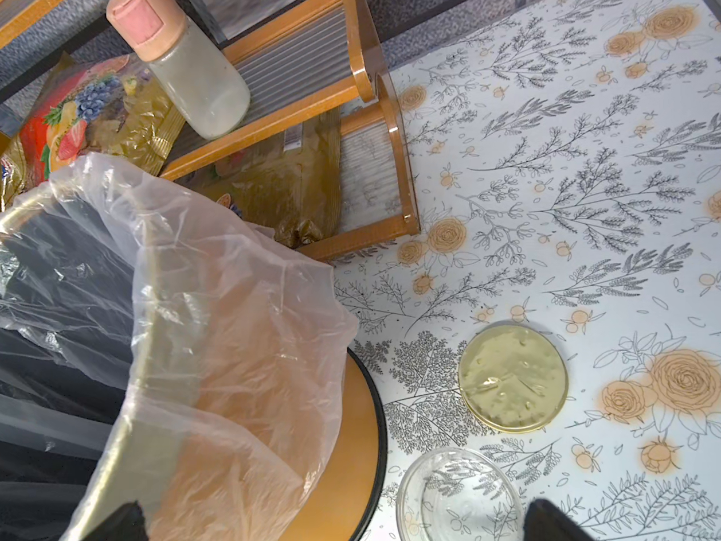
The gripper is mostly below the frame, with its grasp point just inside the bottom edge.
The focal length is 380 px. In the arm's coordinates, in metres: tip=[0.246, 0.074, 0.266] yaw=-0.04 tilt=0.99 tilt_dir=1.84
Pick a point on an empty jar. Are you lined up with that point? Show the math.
Empty jar: at (460, 523)
Going straight down, the gripper lands at: (468, 516)
Gap right in the image ≈ -0.007 m
Gap up in the image ≈ -0.004 m
Image right, in the arm's axes = (cos(yaw), sin(yaw)) = (cos(-0.04), sin(-0.04)) = (0.999, -0.040)
Image up, in the arm's axes = (-sin(yaw), cos(yaw)) = (0.040, 0.999)
Move = gap right × image right + gap up × image up = -0.007 × (0.999, -0.040) + (-0.004) × (0.040, 0.999) = (-0.007, -0.004) m
Target = tip + move = (0.246, 0.074) + (-0.007, -0.004) = (0.239, 0.070) m
Distance to move = √((-0.007)² + (-0.004)²) = 0.008 m
Lined up (within 0.02 m)? 0.008 < 0.02, so yes
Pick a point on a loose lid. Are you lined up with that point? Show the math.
Loose lid: at (512, 377)
Going straight down, the gripper lands at: (468, 516)
Gap right in the image ≈ 0.050 m
Gap up in the image ≈ 0.098 m
Image right, in the arm's axes = (cos(yaw), sin(yaw)) = (cos(-0.04), sin(-0.04)) = (0.999, -0.040)
Image up, in the arm's axes = (-sin(yaw), cos(yaw)) = (0.040, 0.999)
Move = gap right × image right + gap up × image up = 0.050 × (0.999, -0.040) + 0.098 × (0.040, 0.999) = (0.054, 0.096) m
Target = tip + move = (0.246, 0.074) + (0.054, 0.096) = (0.300, 0.170) m
Distance to move = √(0.054² + 0.096²) = 0.110 m
Lined up (within 0.02 m)? 0.110 ≥ 0.02, so no
